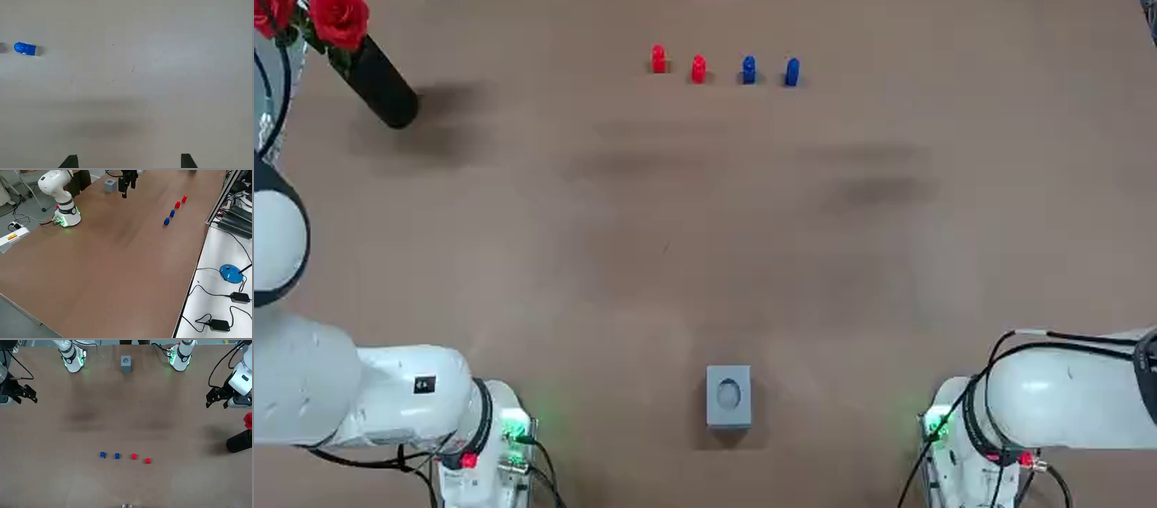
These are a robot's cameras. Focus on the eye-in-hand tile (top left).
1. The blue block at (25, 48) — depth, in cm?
49.4 cm
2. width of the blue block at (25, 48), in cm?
3.1 cm
